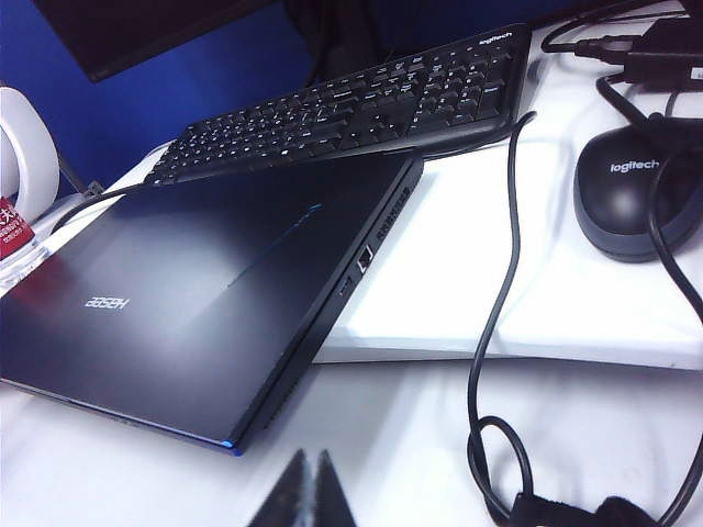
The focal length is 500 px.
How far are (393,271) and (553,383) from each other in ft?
0.345

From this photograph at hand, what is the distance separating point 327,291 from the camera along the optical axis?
0.889 ft

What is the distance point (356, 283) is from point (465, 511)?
0.130 metres

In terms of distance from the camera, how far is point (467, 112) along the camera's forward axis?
0.386 metres

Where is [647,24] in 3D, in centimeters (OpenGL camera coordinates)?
(25.3, 20.7, -43.6)

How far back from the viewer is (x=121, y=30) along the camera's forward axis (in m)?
0.556

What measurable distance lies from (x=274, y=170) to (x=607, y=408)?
1.002 feet

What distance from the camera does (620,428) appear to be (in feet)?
0.765

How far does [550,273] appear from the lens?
24.4 centimetres

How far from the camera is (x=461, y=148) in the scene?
38.1 cm

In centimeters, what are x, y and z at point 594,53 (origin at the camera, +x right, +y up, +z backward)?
(17.7, 15.6, -37.6)

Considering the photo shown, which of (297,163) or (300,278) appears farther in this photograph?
(297,163)

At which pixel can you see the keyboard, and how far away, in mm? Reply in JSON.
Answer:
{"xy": [363, 104], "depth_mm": 468}

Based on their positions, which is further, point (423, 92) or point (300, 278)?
point (423, 92)

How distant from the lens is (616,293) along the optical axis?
22.0 cm

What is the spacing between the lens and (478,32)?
0.576 meters

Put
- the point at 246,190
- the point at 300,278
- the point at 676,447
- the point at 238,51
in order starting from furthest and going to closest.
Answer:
the point at 238,51
the point at 246,190
the point at 300,278
the point at 676,447

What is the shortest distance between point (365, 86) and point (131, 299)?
298 mm
